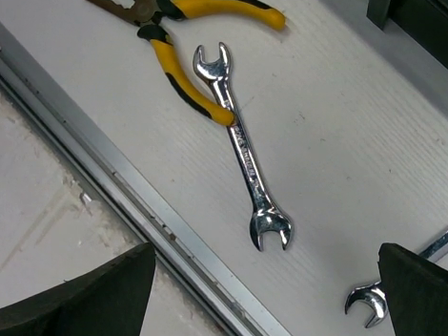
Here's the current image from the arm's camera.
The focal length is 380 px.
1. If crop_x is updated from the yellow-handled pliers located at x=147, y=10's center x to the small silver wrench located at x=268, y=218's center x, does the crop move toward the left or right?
right
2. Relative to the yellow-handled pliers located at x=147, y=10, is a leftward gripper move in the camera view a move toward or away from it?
toward
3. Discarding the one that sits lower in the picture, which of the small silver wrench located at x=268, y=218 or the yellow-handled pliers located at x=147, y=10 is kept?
the yellow-handled pliers
